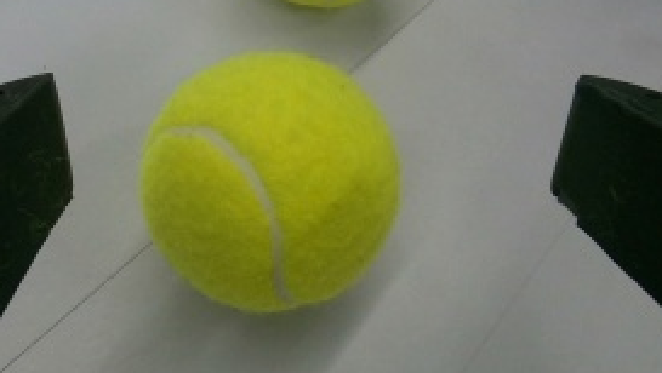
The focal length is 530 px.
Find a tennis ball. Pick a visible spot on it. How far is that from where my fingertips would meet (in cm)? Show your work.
Where the fingertips would meet: pixel (301, 120), depth ≈ 10.8 cm
Tennis ball: pixel (270, 175), depth ≈ 10.8 cm
Ahead = object depth - fingertip depth = 10.8 - 10.8 = 0.0 cm
Right of the fingertips ≈ -0.6 cm
Down from the fingertips ≈ 1.1 cm
Straight-line distance = sqrt(ahead^2 + right^2 + down^2) = sqrt(0.0^2 + (-0.6)^2 + 1.1^2) = 1.3 cm
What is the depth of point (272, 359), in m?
0.15
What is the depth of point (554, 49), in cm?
21.7
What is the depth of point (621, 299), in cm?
16.9
